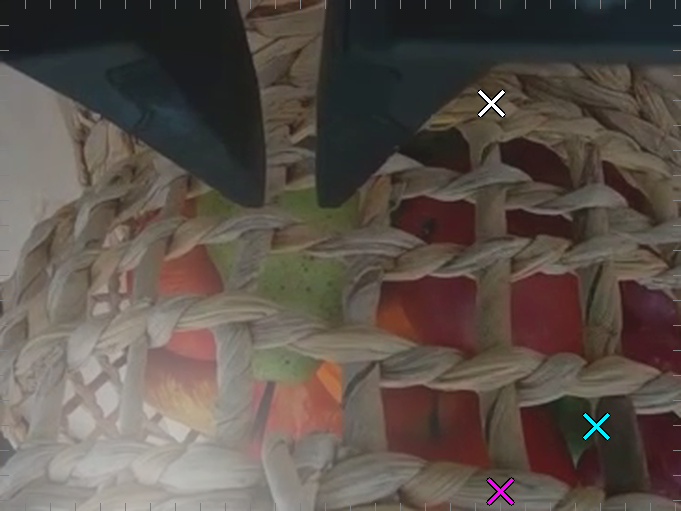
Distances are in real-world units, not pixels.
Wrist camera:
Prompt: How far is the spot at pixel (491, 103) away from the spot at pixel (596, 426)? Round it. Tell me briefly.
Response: approx 7 centimetres

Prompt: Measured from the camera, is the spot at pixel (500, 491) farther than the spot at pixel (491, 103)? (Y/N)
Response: N

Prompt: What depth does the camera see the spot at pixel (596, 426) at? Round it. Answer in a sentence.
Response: It's about 9 centimetres away.

